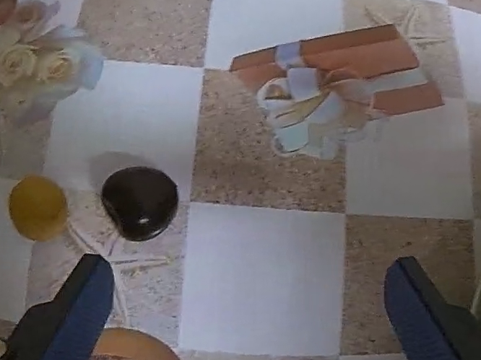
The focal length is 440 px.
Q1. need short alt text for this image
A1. Gripper view of a dark glossy object and a yellow one on a checked, printed surface.

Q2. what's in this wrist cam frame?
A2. A dark glossy rounded object and a smaller yellow one sit on a checked surface printed with a gift box, roses and starfish, with the gripper's fingers at the bottom corners and part of an orange-tan round object at the bottom edge.

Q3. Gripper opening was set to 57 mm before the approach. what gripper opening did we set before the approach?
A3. It was set to 57 mm.

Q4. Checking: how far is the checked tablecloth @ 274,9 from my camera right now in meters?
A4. Close to 0.215 metres.

